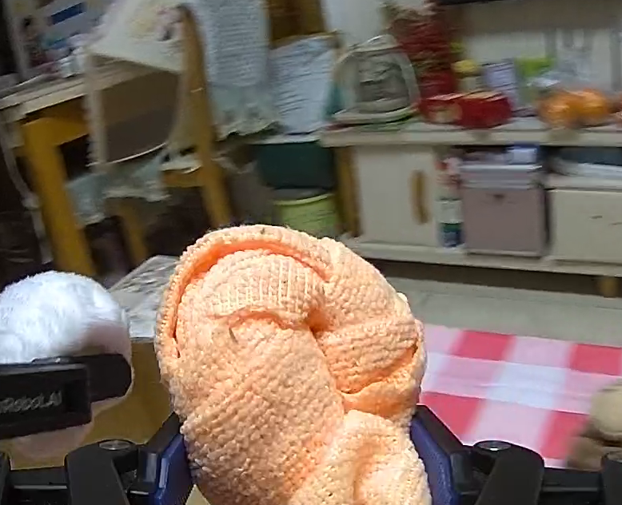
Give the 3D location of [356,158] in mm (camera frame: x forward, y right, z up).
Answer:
(1574, 120, 250)

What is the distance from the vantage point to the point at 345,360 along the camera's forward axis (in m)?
0.13

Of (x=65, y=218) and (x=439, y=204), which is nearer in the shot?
(x=439, y=204)

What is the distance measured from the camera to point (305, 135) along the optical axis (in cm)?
174.6

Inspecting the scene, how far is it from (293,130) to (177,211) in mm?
563

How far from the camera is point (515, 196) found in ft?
4.32

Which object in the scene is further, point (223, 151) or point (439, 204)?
point (223, 151)

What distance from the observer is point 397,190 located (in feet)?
5.03

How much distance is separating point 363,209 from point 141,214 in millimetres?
778

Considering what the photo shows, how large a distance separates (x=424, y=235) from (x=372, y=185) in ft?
0.63

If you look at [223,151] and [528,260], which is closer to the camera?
[528,260]

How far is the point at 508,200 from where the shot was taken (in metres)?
1.33

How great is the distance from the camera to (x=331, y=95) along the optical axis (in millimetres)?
1729

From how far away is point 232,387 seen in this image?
4.51 inches

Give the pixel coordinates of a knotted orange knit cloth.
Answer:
[288,377]

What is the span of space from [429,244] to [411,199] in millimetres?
128

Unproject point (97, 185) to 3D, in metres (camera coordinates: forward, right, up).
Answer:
(1.766, -0.661, 0.210)

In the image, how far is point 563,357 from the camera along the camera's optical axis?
38.7 cm
